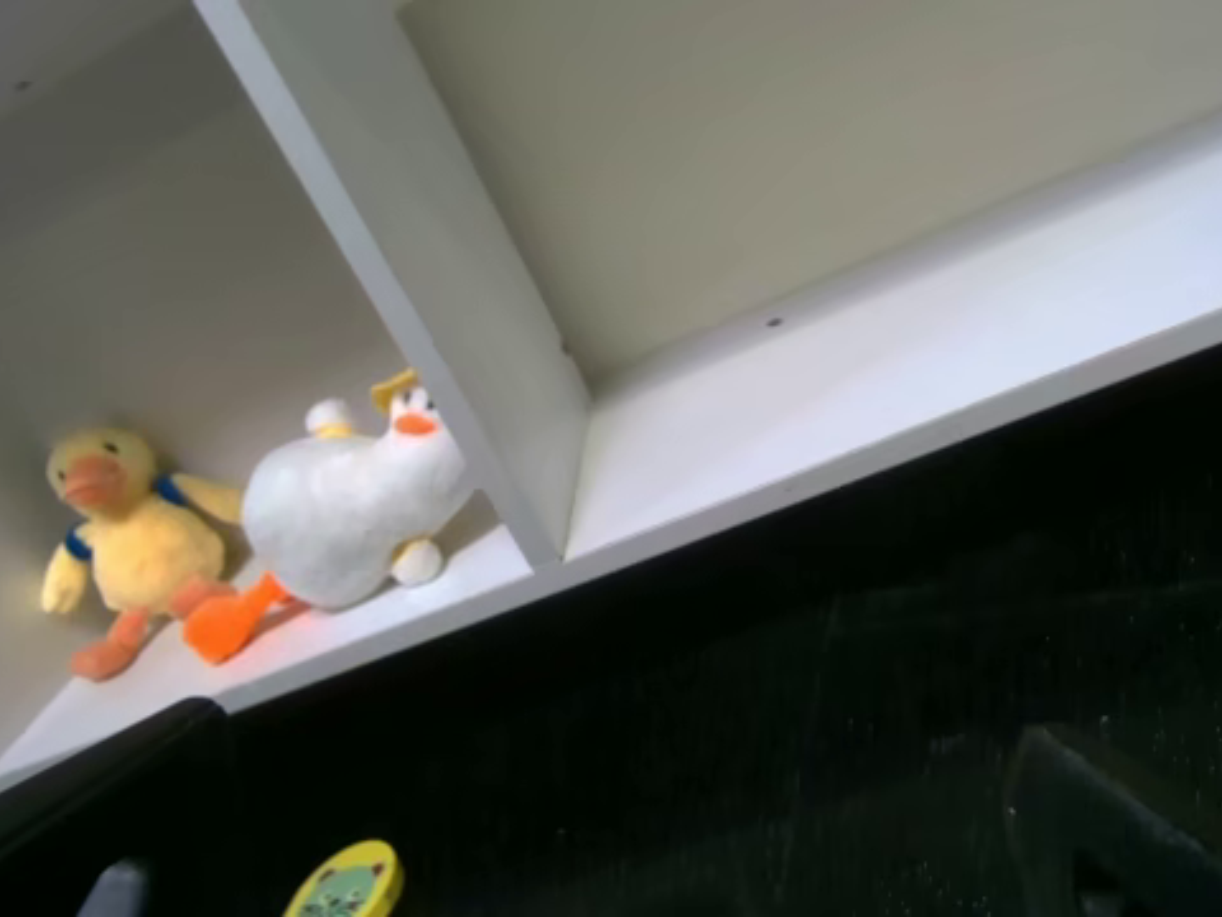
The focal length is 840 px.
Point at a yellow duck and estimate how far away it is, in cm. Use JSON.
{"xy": [146, 546], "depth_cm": 44.3}
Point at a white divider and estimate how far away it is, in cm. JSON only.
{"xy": [322, 59], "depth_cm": 28.8}
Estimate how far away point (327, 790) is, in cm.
41.6
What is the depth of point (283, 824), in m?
0.408
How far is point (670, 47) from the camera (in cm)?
42.2
